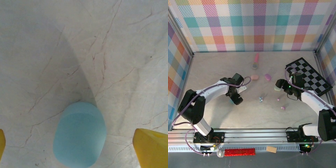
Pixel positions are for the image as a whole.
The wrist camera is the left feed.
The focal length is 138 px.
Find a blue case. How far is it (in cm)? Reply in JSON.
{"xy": [79, 134], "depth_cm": 10.6}
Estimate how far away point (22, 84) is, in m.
0.129
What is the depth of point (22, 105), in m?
0.137
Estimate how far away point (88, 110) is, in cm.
10.7
